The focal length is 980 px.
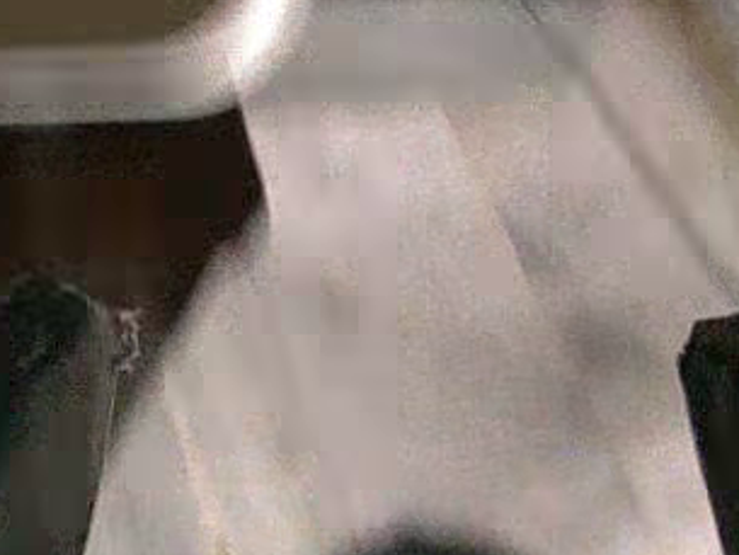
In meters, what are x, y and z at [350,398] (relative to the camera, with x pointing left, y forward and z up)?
(0.019, 0.850, -0.105)

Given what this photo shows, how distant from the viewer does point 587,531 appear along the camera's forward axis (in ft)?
2.925

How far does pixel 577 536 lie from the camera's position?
88.4 centimetres

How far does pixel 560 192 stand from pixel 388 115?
205 millimetres

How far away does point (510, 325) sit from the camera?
37.65 inches

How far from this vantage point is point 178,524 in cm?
74.1

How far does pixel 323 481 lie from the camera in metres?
0.806

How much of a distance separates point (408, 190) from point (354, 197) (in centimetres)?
6.1

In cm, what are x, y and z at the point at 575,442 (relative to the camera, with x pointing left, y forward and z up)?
(-19.0, 92.9, -15.5)

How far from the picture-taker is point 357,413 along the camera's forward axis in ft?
2.777

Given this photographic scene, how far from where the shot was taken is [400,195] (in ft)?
3.186

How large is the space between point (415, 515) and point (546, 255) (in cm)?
32.2

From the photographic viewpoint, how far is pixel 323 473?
0.809 metres

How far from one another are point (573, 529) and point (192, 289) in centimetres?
56.0

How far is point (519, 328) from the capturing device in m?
0.959

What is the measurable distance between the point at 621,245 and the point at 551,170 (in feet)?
0.358

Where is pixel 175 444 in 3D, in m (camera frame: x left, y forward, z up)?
(0.153, 0.766, -0.132)

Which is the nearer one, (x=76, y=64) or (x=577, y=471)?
(x=76, y=64)

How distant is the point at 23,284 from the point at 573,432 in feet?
2.898
